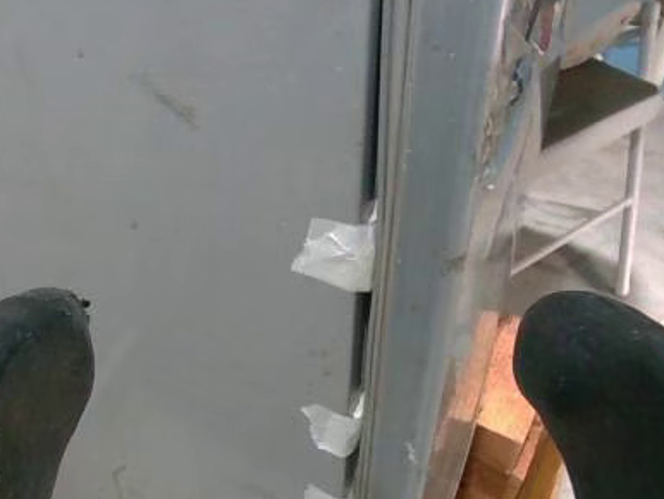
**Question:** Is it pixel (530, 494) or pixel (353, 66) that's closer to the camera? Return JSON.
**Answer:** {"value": "pixel (353, 66)"}

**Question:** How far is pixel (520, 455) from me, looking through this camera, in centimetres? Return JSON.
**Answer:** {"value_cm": 82.0}

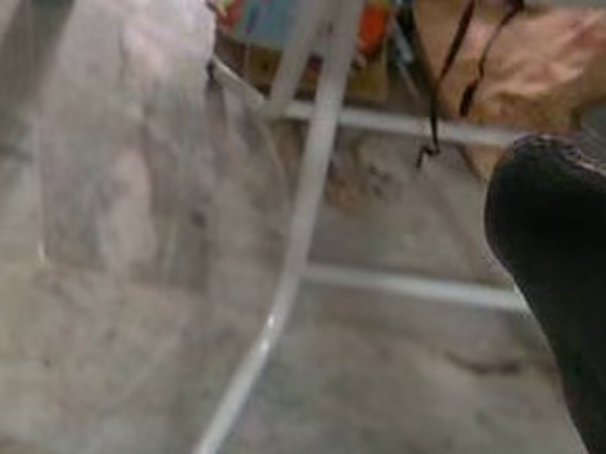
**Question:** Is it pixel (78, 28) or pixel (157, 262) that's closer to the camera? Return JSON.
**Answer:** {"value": "pixel (157, 262)"}

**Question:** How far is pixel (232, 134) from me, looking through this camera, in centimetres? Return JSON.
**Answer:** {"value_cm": 114.0}

